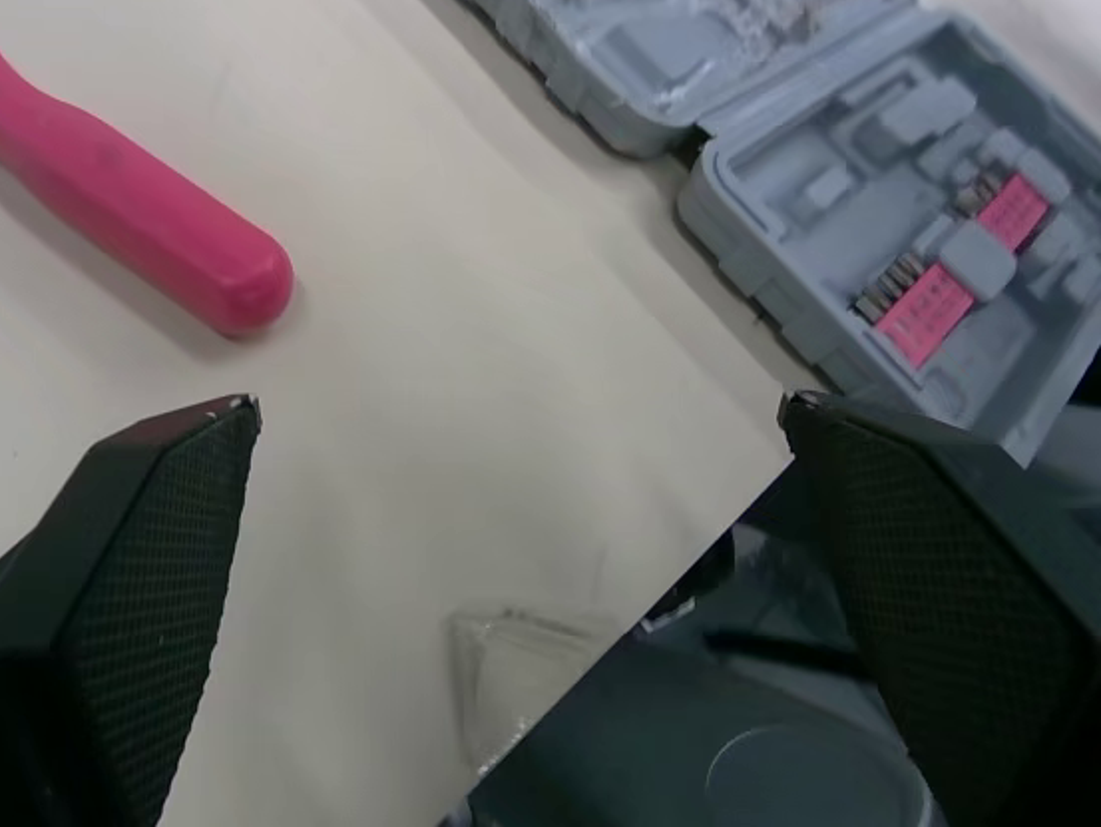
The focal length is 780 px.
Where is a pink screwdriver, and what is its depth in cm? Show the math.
Location: (106, 190)
Edge pixels: (25, 188), (81, 108)
Size in the image = √((81 − 25)² + (188 − 108)²) = 98 px
Physical size ≈ 2.1 cm
Depth = focal length × physical size ÷ size in the image = 780 × 2.1 ÷ 98 = 16.7 cm
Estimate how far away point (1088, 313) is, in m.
0.24
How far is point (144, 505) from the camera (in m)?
0.07
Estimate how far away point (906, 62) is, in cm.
29.3
